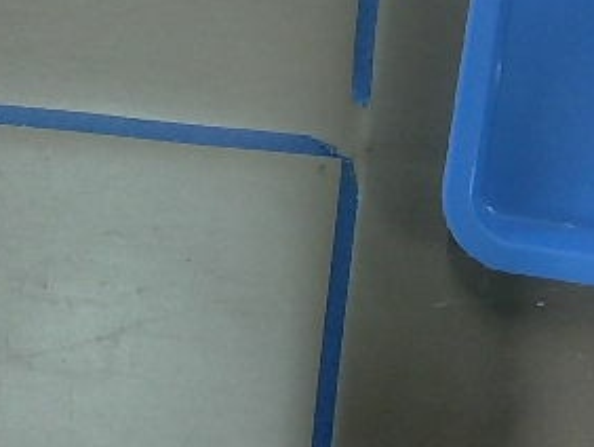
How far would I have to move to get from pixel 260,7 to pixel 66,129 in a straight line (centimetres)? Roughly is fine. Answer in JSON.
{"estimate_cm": 12}
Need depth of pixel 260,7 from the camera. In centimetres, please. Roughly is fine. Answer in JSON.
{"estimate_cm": 49}
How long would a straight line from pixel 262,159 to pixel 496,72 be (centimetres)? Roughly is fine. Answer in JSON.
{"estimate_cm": 13}
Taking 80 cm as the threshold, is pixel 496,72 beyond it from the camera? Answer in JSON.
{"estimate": false}
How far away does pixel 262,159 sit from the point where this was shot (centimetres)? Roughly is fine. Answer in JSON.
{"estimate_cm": 50}
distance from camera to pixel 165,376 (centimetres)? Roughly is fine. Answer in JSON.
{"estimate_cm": 52}
